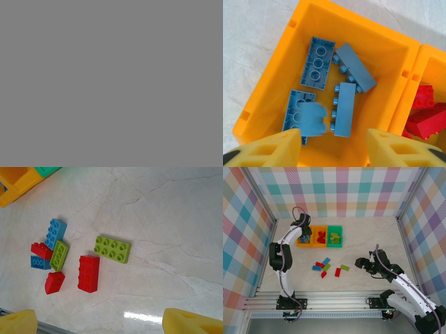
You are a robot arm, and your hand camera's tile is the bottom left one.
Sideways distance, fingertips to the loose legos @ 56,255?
0.091 metres left.
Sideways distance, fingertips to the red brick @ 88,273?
0.016 metres left.
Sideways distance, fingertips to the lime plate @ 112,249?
0.024 metres right.
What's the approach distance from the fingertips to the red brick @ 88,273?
0.169 metres.
